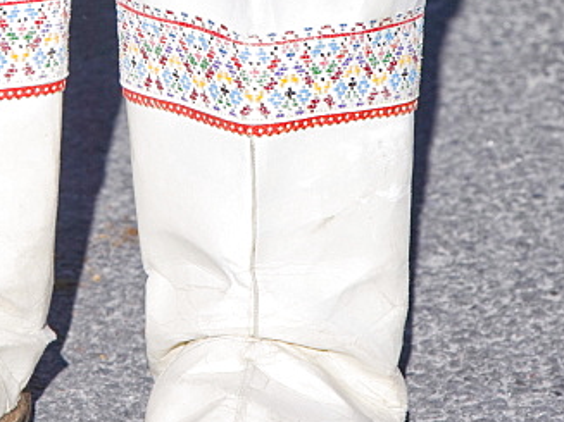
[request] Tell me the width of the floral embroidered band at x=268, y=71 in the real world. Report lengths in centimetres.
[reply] 5
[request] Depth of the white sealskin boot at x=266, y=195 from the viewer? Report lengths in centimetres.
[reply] 153
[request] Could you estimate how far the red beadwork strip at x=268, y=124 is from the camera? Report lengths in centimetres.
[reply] 151
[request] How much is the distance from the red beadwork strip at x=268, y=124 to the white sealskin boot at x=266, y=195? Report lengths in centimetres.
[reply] 4
